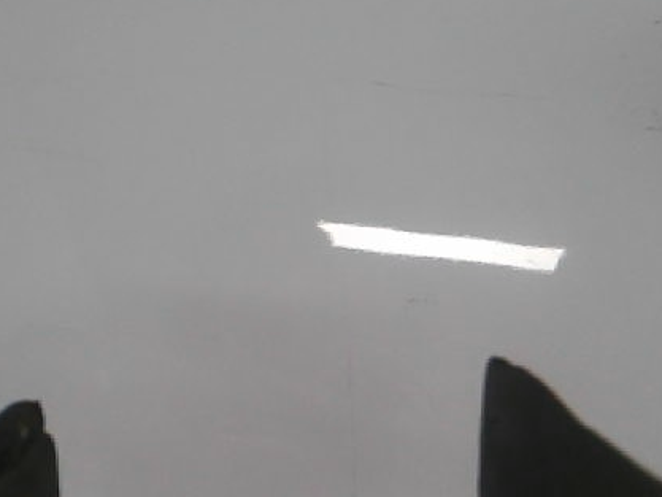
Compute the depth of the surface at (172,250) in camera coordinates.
14.6 in.
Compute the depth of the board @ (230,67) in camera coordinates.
14.8 in.
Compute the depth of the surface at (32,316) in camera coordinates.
14.6 in.
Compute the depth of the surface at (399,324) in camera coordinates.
14.4 in.
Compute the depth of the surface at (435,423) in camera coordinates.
14.3 in.
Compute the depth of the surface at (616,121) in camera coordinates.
14.7 in.
